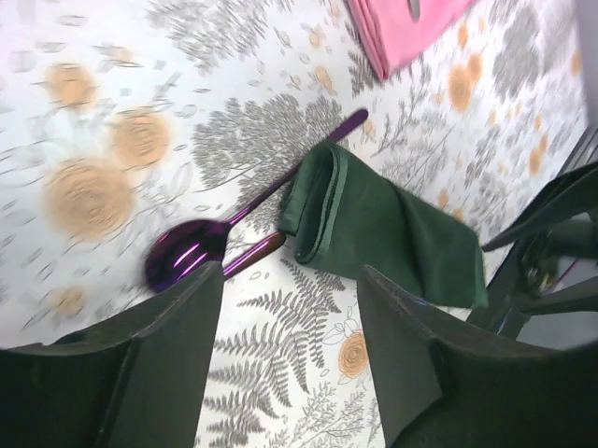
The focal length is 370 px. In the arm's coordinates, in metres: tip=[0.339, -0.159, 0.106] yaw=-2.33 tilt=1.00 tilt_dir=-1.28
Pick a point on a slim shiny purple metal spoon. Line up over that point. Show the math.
Slim shiny purple metal spoon: pixel (196, 243)
Going straight down, the gripper lands at: (205, 252)
Error right in the image ≈ -0.005 m
Error up in the image ≈ 0.005 m
Image right, in the arm's axes = (cos(yaw), sin(yaw)) = (cos(-2.33), sin(-2.33)) = (-0.688, -0.725)
Image up, in the arm's axes = (-sin(yaw), cos(yaw)) = (0.725, -0.688)
Move = error right × image right + error up × image up = -0.005 × (-0.688, -0.725) + 0.005 × (0.725, -0.688) = (0.007, 0.000) m
Goal = tip + move = (0.339, -0.159) + (0.007, 0.000) = (0.346, -0.159) m
Length of the move = √(0.007² + 0.000²) = 0.007 m
Lined up before moving (within 0.02 m)? 0.007 < 0.02, so yes
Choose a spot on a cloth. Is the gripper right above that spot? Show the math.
Cloth: pixel (393, 37)
Going straight down, the gripper lands at: (205, 252)
Error right in the image ≈ 0.161 m
Error up in the image ≈ 0.163 m
Image right, in the arm's axes = (cos(yaw), sin(yaw)) = (cos(-2.33), sin(-2.33)) = (-0.688, -0.725)
Image up, in the arm's axes = (-sin(yaw), cos(yaw)) = (0.725, -0.688)
Move = error right × image right + error up × image up = 0.161 × (-0.688, -0.725) + 0.163 × (0.725, -0.688) = (0.007, -0.229) m
Goal = tip + move = (0.339, -0.159) + (0.007, -0.229) = (0.346, -0.388) m
Length of the move = √(0.007² + (-0.229)²) = 0.229 m
Lined up (within 0.02 m)? 0.229 ≥ 0.02, so no
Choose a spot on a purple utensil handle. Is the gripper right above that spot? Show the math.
Purple utensil handle: pixel (358, 117)
Going straight down, the gripper lands at: (205, 252)
Error right in the image ≈ 0.133 m
Error up in the image ≈ 0.098 m
Image right, in the arm's axes = (cos(yaw), sin(yaw)) = (cos(-2.33), sin(-2.33)) = (-0.688, -0.725)
Image up, in the arm's axes = (-sin(yaw), cos(yaw)) = (0.725, -0.688)
Move = error right × image right + error up × image up = 0.133 × (-0.688, -0.725) + 0.098 × (0.725, -0.688) = (-0.020, -0.164) m
Goal = tip + move = (0.339, -0.159) + (-0.020, -0.164) = (0.319, -0.323) m
Length of the move = √((-0.020)² + (-0.164)²) = 0.165 m
Lined up (within 0.02 m)? 0.165 ≥ 0.02, so no
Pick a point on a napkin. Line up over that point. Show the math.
Napkin: pixel (349, 219)
Going straight down, the gripper lands at: (205, 252)
Error right in the image ≈ 0.102 m
Error up in the image ≈ 0.016 m
Image right, in the arm's axes = (cos(yaw), sin(yaw)) = (cos(-2.33), sin(-2.33)) = (-0.688, -0.725)
Image up, in the arm's axes = (-sin(yaw), cos(yaw)) = (0.725, -0.688)
Move = error right × image right + error up × image up = 0.102 × (-0.688, -0.725) + 0.016 × (0.725, -0.688) = (-0.059, -0.085) m
Goal = tip + move = (0.339, -0.159) + (-0.059, -0.085) = (0.280, -0.244) m
Length of the move = √((-0.059)² + (-0.085)²) = 0.103 m
Lined up before moving (within 0.02 m)? 0.103 ≥ 0.02, so no
